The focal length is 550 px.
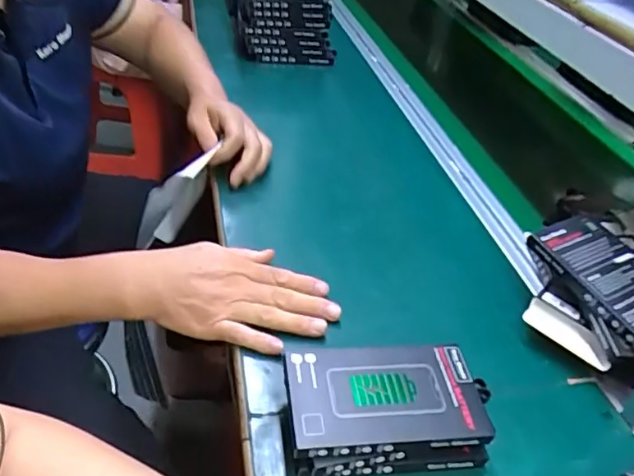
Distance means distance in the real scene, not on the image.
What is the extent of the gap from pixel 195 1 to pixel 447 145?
3.207 ft

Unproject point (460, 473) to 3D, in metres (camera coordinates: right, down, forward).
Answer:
(0.099, 0.163, 0.382)

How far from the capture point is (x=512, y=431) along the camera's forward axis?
418mm

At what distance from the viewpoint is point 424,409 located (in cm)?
37.3

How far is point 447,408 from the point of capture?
1.228 feet

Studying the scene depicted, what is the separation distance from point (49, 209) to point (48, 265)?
0.159m

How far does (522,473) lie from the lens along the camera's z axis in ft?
1.282

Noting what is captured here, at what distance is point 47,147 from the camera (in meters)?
0.639

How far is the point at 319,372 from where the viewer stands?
38.4cm

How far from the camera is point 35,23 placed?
643 millimetres

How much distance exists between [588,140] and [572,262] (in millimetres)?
589

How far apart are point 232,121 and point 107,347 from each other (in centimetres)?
64.0

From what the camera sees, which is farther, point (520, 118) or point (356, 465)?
point (520, 118)

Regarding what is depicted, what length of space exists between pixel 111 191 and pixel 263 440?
1.956 ft

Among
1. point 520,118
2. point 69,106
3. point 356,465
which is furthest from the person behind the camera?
point 520,118

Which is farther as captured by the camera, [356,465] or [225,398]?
[225,398]

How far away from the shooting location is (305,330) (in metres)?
0.460

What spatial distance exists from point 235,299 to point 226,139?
239mm

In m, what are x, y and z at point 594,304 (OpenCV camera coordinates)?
(0.227, 0.055, 0.458)

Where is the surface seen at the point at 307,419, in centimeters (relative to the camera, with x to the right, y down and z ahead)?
(-0.6, 11.9, 35.9)

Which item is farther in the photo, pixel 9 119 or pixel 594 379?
pixel 9 119

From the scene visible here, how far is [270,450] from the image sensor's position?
378 millimetres

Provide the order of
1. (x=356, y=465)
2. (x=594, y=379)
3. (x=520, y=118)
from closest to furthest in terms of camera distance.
(x=356, y=465) → (x=594, y=379) → (x=520, y=118)
